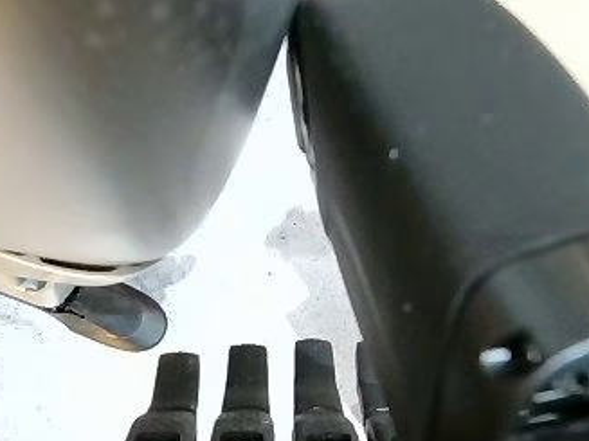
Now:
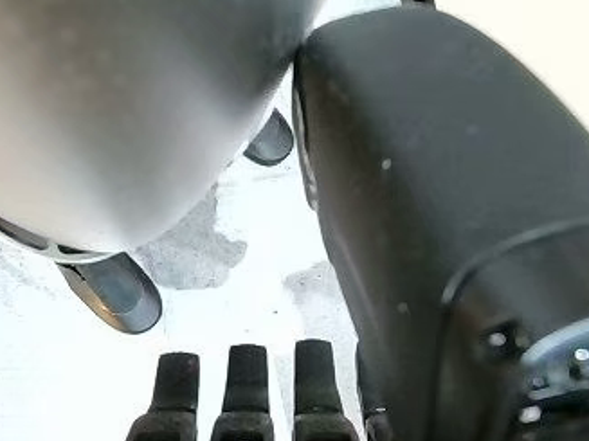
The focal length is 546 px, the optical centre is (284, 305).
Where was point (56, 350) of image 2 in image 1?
[85, 392]
